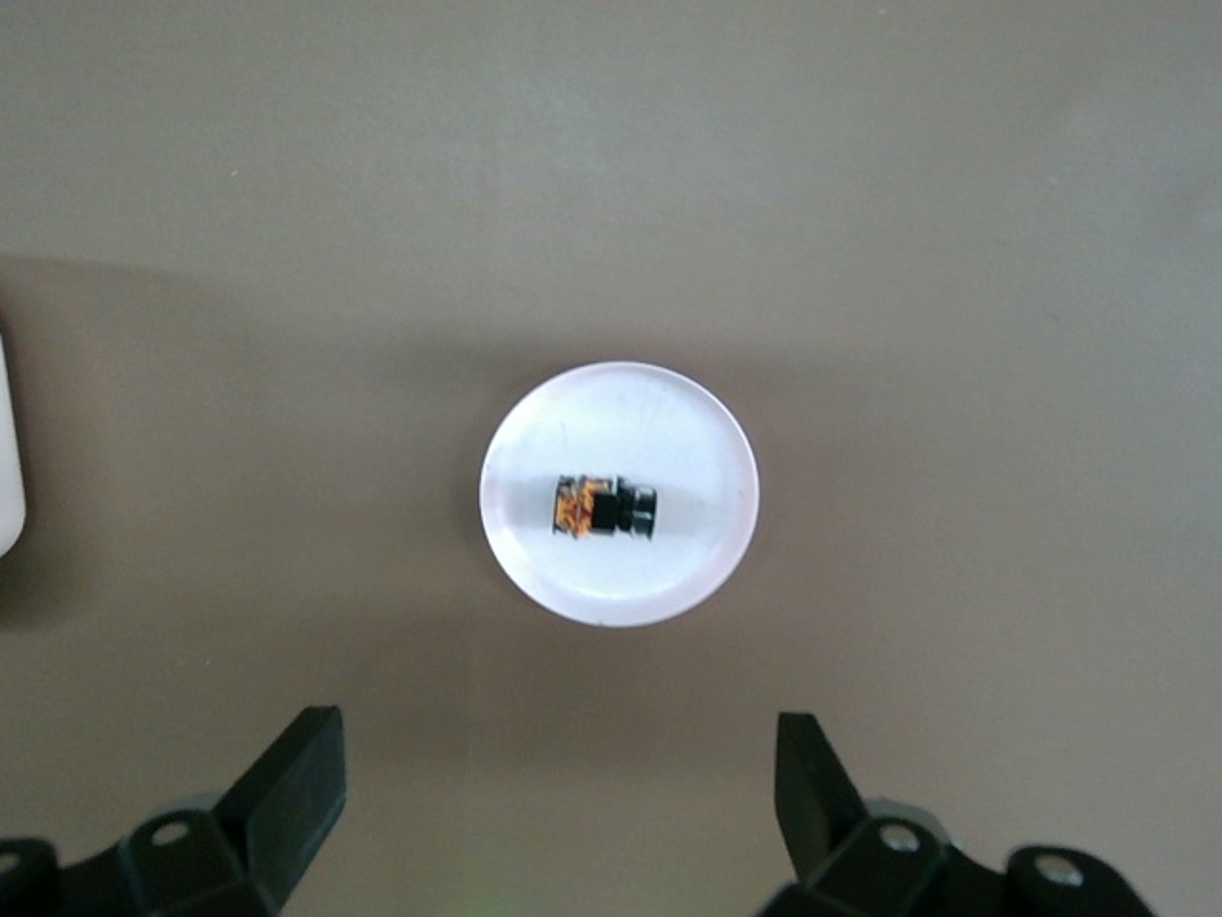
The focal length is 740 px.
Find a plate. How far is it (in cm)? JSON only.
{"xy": [631, 425], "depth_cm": 49.5}
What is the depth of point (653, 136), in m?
0.448
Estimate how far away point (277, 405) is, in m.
0.486
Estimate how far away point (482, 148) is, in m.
0.447
